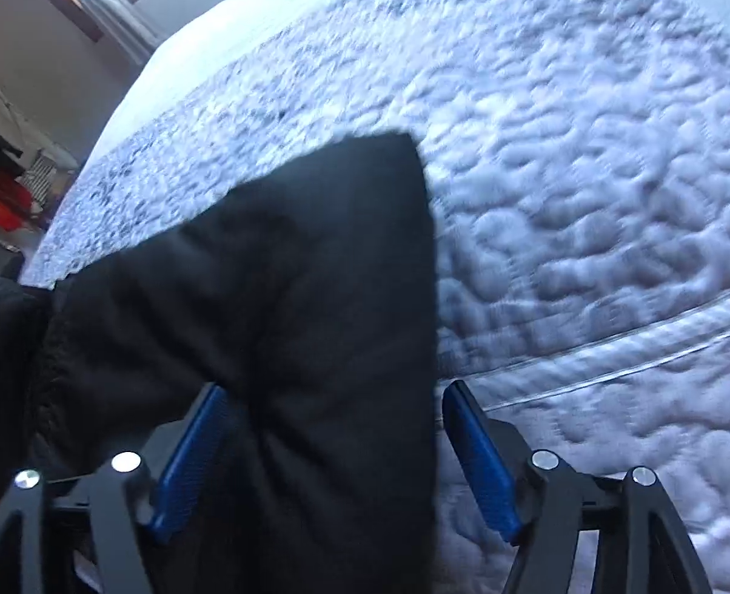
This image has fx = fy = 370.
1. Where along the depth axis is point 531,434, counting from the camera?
128 millimetres
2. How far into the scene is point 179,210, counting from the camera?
321 millimetres
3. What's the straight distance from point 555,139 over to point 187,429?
199 millimetres
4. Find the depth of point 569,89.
168 millimetres
